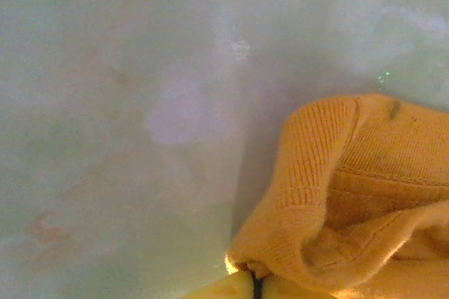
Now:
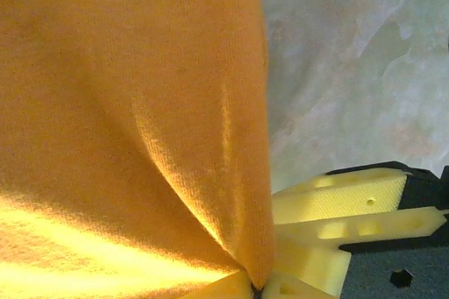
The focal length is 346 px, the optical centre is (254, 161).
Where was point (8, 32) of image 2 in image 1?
out of view
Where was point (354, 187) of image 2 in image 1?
out of view
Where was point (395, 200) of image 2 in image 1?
out of view
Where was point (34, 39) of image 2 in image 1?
out of view
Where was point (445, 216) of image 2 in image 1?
out of view
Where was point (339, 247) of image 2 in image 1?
moved
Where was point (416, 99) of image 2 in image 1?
out of view
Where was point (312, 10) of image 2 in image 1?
out of view
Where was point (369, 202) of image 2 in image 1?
out of view
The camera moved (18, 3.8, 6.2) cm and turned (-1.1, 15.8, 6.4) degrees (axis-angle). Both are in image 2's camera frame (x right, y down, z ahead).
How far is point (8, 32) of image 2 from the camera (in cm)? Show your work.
Same point in image 1: out of view, so can't triangulate
Depth ≈ 10.4 cm
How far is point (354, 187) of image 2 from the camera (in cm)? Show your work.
Same point in image 1: out of view, so can't triangulate
Depth ≈ 14.8 cm
